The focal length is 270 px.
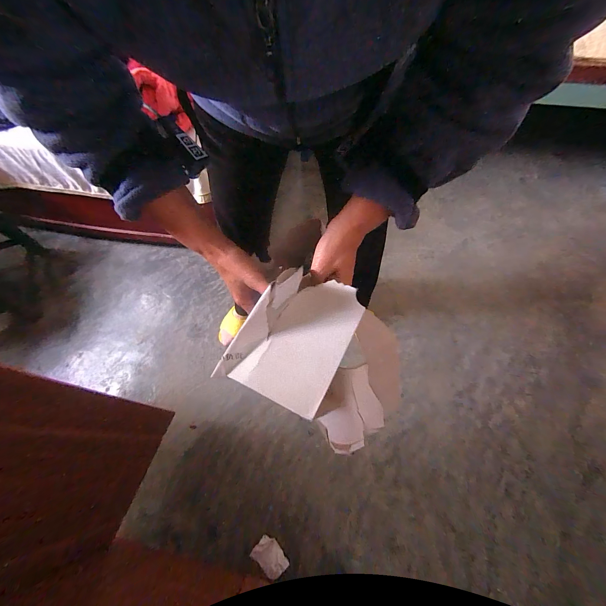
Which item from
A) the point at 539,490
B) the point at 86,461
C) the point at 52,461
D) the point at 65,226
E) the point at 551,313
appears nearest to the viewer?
the point at 52,461

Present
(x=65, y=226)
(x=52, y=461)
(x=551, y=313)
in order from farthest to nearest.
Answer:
(x=65, y=226), (x=551, y=313), (x=52, y=461)

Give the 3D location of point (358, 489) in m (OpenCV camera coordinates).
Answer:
(0.161, 0.540, 0.796)

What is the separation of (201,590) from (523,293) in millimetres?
1417

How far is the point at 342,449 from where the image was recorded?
0.389 metres

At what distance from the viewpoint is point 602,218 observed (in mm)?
1187

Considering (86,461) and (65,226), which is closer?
(86,461)

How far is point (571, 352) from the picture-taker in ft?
3.126

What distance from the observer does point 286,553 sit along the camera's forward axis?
0.724 metres

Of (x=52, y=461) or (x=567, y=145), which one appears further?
(x=567, y=145)

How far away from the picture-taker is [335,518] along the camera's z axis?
2.524ft

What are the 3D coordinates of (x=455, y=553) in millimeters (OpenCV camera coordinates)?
(406, 664, 729)

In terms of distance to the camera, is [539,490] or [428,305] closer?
[539,490]

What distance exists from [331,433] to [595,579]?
0.962 meters

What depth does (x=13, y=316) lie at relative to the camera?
99.1cm

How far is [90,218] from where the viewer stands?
1.308 metres

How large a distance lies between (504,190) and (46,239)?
6.679 ft

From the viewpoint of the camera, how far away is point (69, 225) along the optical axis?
3.905 ft

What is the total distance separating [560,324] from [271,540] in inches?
47.11

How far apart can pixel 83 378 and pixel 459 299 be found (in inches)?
54.67

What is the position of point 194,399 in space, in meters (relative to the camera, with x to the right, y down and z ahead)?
(-0.358, 0.319, 0.904)

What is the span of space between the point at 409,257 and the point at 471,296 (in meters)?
0.277

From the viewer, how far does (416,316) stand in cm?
102.0
